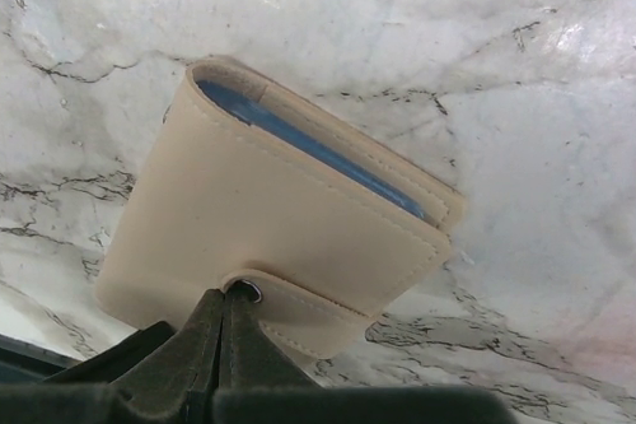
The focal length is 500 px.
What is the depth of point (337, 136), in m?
0.122
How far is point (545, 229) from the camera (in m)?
0.124
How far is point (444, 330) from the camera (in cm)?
15.7
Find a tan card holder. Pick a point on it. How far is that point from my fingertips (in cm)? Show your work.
Where the fingertips would meet: pixel (228, 301), depth ≈ 14.9 cm
Tan card holder: pixel (229, 204), depth ≈ 13.3 cm
Ahead = object depth − fingertip depth = 13.3 − 14.9 = -1.6 cm
Right of the fingertips ≈ 0.1 cm
Down from the fingertips ≈ -2.8 cm
Distance = √(ahead² + right² + down²) = √((-1.6)² + 0.1² + (-2.8)²) = 3.2 cm
